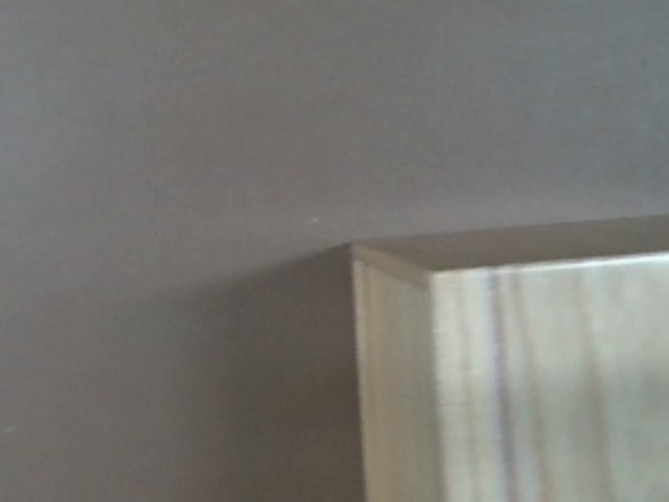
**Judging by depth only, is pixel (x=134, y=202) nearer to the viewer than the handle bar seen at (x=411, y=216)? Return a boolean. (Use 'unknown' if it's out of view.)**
unknown

**Determine whether the box seen at (x=660, y=473) is located at a distance greater than 18 centimetres from the camera. Return a boolean. (Use 'unknown' if it's out of view.)**
true

